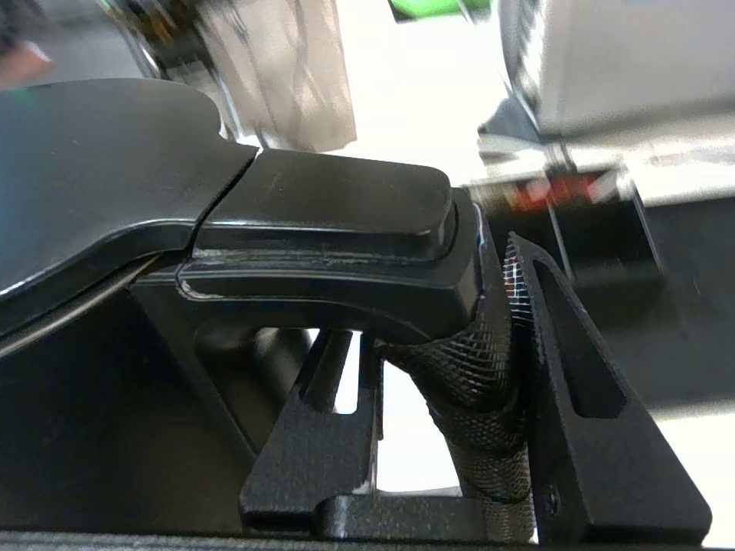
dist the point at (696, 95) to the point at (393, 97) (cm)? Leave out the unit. 41.6
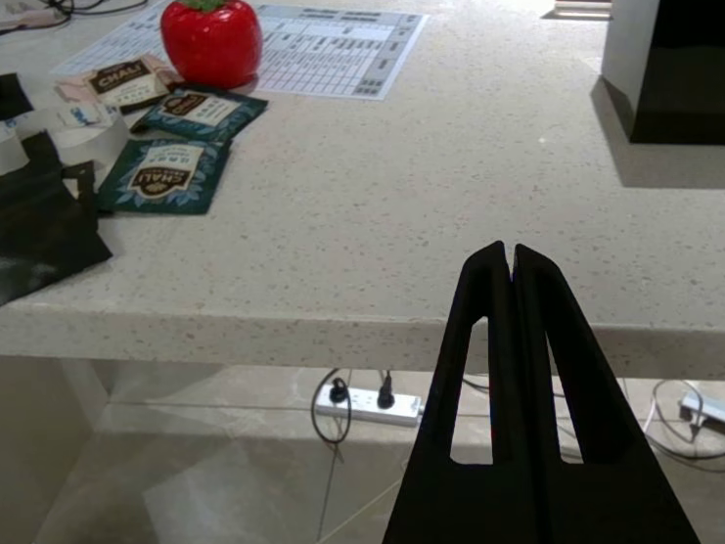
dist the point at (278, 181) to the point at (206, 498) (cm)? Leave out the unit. 96.9
